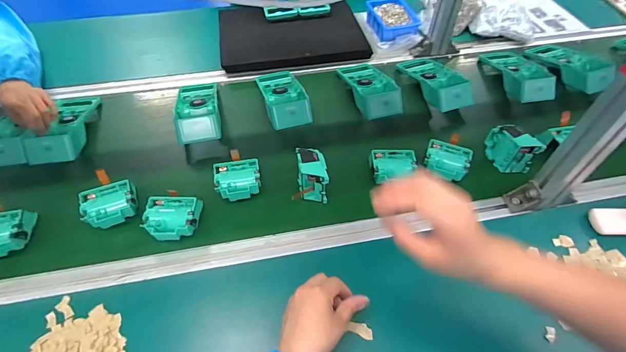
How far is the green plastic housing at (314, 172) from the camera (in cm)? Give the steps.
Edge pixels: (310, 148), (314, 201)
Actual span ~ 9.0 cm
Apparent span = sqrt((314 - 310)**2 + (201 - 148)**2) = 53 px
Focal length ~ 360 px
Depth = focal length * actual span / apparent span = 360 * 9.0 / 53 = 61.1 cm
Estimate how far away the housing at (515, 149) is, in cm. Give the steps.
Edge pixels: (487, 134), (529, 168)
Actual span ~ 9.7 cm
Apparent span = sqrt((529 - 487)**2 + (168 - 134)**2) = 54 px
Depth = focal length * actual span / apparent span = 360 * 9.7 / 54 = 64.7 cm
